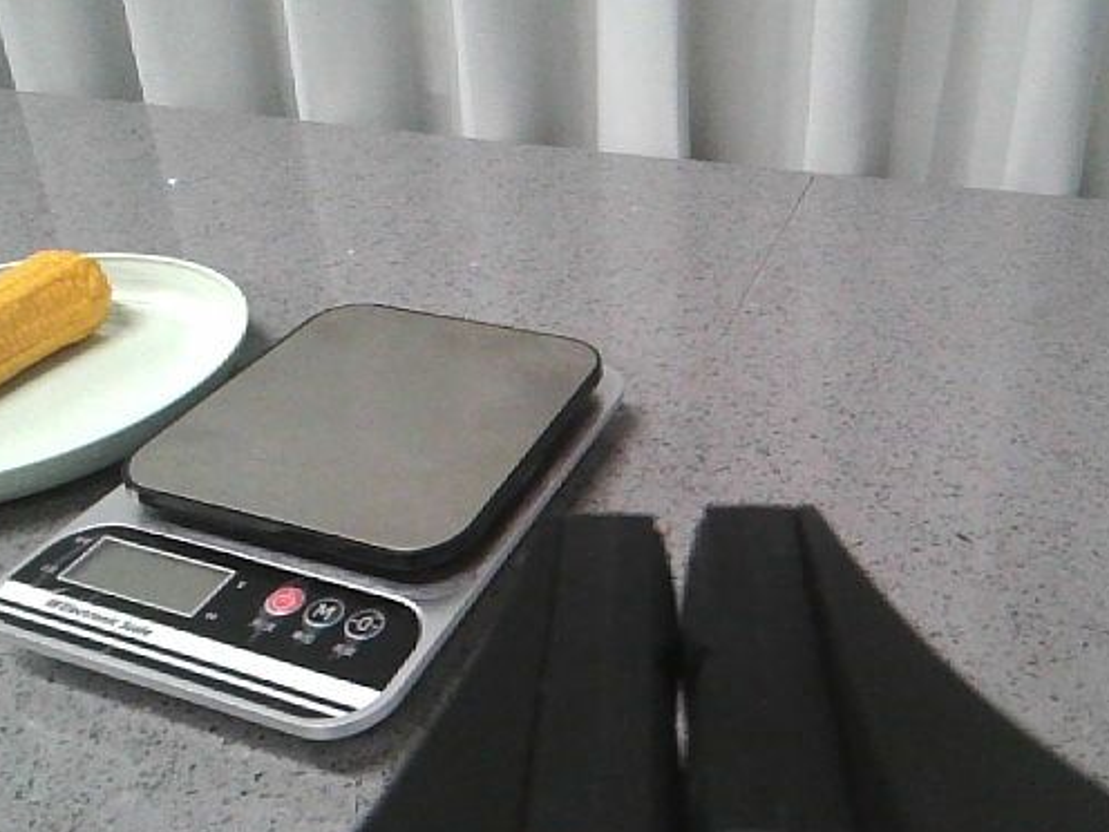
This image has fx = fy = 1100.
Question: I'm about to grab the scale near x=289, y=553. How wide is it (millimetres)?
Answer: roughly 195mm

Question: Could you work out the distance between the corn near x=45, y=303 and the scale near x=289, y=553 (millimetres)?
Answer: Approximately 221mm.

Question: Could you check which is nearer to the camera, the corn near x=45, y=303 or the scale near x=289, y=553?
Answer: The scale is nearer.

